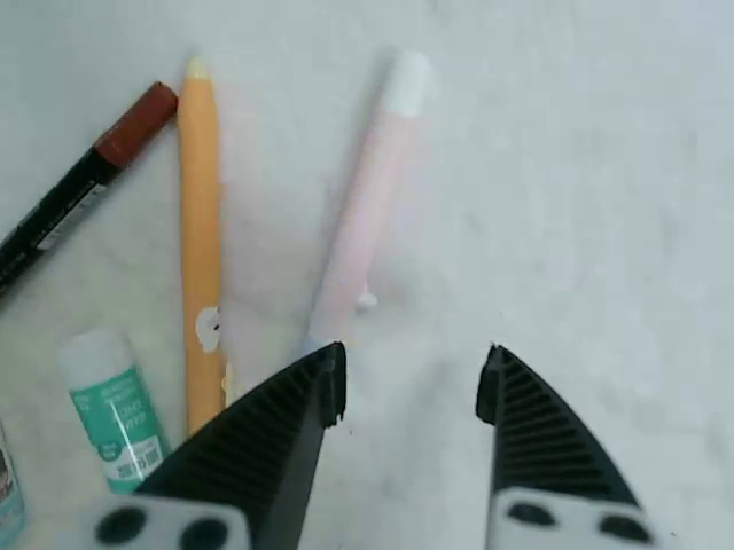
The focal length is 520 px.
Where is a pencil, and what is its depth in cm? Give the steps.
Position in the image: (197, 120)
Edges: (182, 246), (221, 245)
Size in pixels = sqrt((221 - 182)**2 + (246 - 245)**2) = 39 px
Real size ~ 1.3 cm
Distance from the camera = focal length * real size / size in pixels = 520 * 1.3 / 39 = 17.3 cm
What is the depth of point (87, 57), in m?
0.168
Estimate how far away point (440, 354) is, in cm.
18.1
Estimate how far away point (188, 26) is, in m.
0.164
